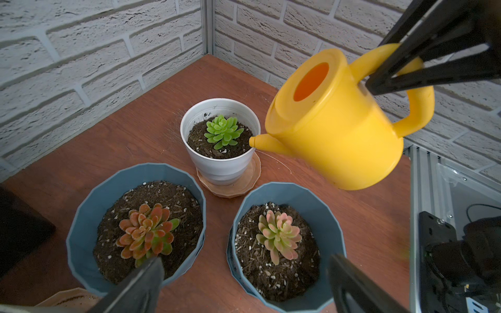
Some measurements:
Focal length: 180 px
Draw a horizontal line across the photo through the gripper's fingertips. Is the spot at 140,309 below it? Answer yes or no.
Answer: yes
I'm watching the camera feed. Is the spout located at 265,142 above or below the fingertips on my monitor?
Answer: above
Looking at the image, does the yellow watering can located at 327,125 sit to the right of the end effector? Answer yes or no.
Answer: yes
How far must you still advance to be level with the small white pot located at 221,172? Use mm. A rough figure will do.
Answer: 198
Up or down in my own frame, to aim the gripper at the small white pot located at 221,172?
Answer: down
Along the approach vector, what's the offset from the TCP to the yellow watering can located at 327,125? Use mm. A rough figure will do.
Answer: 70
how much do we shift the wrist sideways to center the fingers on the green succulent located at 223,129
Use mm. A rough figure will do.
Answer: left: 41
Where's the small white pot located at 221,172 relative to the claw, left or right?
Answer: left
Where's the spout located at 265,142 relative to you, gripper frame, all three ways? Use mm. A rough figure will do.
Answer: right: 20; up: 19; forward: 115
